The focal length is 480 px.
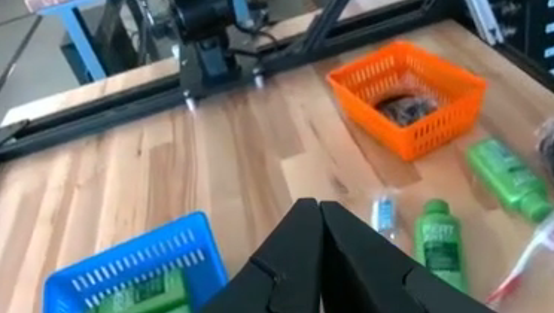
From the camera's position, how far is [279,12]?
315.4cm

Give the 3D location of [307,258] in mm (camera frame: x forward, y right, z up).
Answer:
(75, 5, -16)

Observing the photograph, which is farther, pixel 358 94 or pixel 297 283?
pixel 358 94

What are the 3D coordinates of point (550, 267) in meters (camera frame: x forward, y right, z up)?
(0.394, 0.223, -0.091)

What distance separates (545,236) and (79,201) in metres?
0.54

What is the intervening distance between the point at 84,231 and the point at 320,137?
314 mm

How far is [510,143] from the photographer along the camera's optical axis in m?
0.52

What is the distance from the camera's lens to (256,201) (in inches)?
21.70

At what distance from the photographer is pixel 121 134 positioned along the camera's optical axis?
75.0 centimetres

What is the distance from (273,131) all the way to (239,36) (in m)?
0.25

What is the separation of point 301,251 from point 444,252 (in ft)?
1.16

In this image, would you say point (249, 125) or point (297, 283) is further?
point (249, 125)

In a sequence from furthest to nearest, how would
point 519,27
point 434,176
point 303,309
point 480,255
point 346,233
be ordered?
point 519,27 → point 434,176 → point 480,255 → point 346,233 → point 303,309

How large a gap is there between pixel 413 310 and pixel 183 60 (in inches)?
31.42

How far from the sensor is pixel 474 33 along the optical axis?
724 millimetres

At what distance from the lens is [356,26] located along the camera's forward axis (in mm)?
804

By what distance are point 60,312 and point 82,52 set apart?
1.59 meters

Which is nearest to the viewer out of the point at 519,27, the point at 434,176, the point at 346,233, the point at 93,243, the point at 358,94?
the point at 346,233

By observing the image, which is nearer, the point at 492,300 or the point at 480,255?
the point at 492,300

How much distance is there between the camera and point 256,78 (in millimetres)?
756

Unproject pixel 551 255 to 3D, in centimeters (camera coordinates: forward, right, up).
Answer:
(40.2, 22.9, -8.2)

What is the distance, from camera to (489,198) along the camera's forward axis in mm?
467

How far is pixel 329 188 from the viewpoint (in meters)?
0.54
